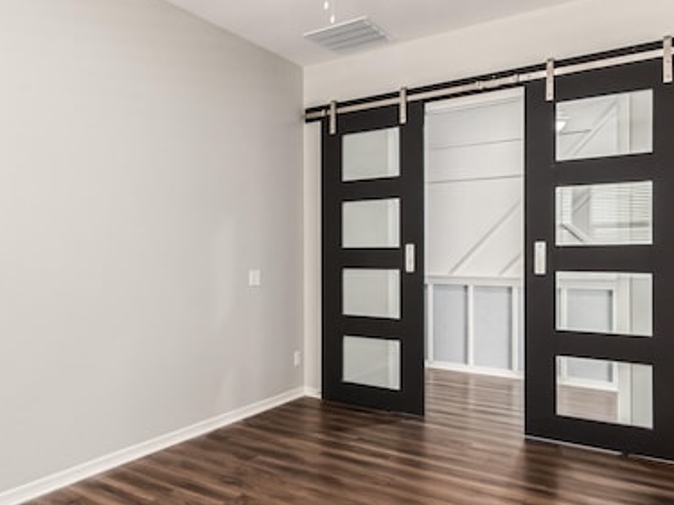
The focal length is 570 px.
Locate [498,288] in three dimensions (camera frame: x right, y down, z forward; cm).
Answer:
(162, 38, 626)

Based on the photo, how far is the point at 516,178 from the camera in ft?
20.2

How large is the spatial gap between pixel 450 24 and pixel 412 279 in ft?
6.13

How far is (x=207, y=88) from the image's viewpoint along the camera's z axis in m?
4.01

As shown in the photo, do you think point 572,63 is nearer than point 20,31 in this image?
No

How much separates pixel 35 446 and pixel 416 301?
2863 mm

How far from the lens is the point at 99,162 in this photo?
319 centimetres

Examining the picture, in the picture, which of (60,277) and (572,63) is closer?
(60,277)

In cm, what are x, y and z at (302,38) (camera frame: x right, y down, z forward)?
(-28, -163, 442)

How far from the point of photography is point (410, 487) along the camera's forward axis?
3.16 m

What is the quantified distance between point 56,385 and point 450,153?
4.81 metres

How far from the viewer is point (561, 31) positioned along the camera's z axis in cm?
411

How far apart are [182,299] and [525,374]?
7.83 feet

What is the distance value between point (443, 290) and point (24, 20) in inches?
194

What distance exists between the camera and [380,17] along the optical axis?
412cm

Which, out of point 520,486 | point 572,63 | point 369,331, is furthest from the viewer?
point 369,331

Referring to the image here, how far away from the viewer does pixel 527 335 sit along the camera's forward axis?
4.13m

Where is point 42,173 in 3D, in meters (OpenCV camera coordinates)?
(-1.56, -0.42, 2.86)

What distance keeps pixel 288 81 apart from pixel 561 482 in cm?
353

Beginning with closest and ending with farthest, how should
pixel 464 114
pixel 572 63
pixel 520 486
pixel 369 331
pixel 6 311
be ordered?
pixel 6 311 < pixel 520 486 < pixel 572 63 < pixel 369 331 < pixel 464 114

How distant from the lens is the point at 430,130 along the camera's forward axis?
652cm

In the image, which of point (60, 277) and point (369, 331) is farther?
point (369, 331)

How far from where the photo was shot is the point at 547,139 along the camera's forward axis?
4.06 metres
